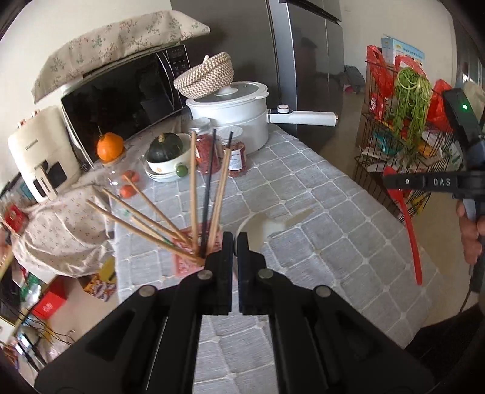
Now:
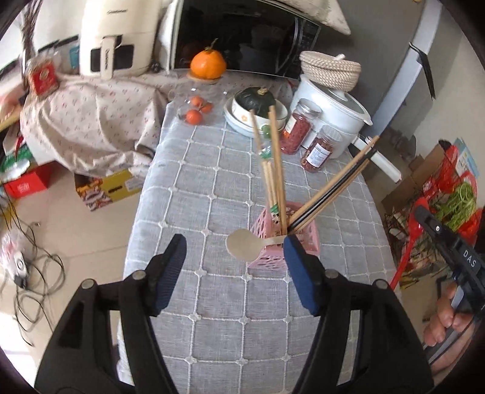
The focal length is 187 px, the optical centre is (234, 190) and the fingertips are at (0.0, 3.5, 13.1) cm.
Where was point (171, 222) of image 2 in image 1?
[136, 283]
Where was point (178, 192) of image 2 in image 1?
[133, 258]
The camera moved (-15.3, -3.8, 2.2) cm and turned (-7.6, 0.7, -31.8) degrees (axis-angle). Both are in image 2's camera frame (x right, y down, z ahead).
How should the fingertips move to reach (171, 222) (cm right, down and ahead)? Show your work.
Same point in image 1: (136, 283)
Lens distortion: too large to triangulate
Depth by eye: about 29.2 cm
Right of the camera: about -10.4 cm
Down from the camera: about 5.3 cm
Offset = (right, down, depth) - fingertips = (-10.4, 5.3, 29.2) - (0.0, 3.5, 13.1) = (-10.4, 1.8, 16.1) cm
Is that point where the fingertips would close? no
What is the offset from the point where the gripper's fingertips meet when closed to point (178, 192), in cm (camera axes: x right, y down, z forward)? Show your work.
Same point in image 1: (133, 258)
Lens distortion: too large to triangulate
Depth by eye: about 32.6 cm
Right of the camera: about -10.1 cm
Down from the camera: about 0.4 cm
Offset = (right, down, depth) - fingertips = (-10.1, 0.4, 32.6) - (0.0, 3.5, 13.1) = (-10.1, -3.1, 19.5) cm
Is that point where the fingertips would close? no
